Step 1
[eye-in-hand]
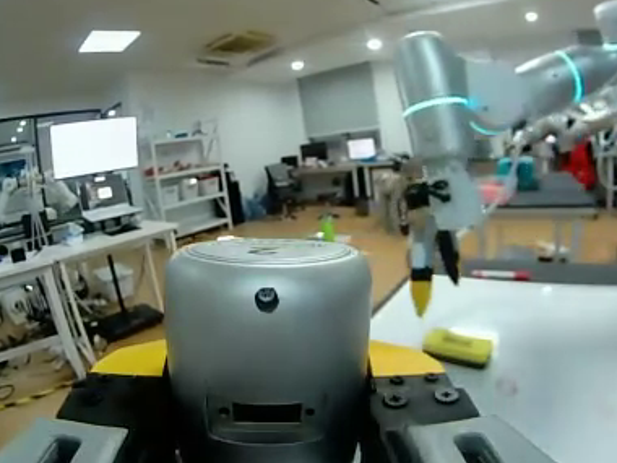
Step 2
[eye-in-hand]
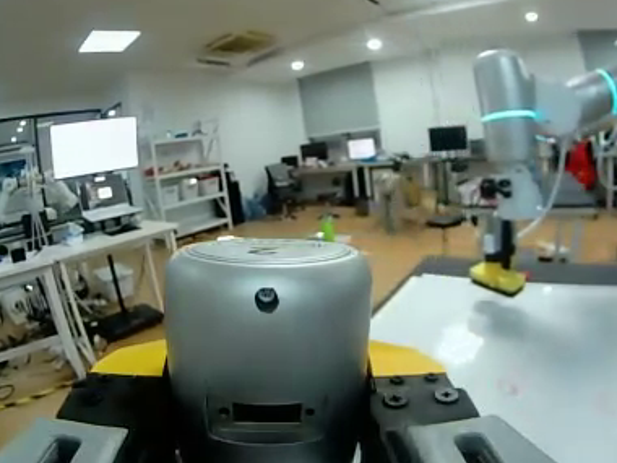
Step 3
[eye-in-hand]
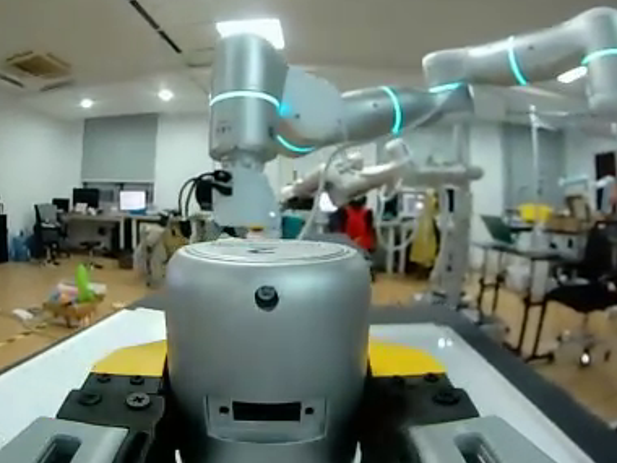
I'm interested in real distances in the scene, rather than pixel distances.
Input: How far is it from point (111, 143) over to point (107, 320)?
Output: about 5.22 m
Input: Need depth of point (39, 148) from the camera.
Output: about 4.00 m
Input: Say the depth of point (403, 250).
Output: about 4.94 m
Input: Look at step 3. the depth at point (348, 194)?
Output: about 1.63 m
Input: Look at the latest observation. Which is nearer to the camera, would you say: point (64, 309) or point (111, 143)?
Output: point (64, 309)
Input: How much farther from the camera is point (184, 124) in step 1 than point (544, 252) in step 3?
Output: 3.08 m
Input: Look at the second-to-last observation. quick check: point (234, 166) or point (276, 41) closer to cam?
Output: point (276, 41)
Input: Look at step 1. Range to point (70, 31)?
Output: about 2.35 m
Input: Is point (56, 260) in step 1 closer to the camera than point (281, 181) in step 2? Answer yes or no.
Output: yes
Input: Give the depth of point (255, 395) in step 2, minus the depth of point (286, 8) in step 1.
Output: -3.00 m
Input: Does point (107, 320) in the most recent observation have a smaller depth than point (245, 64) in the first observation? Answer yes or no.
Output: yes
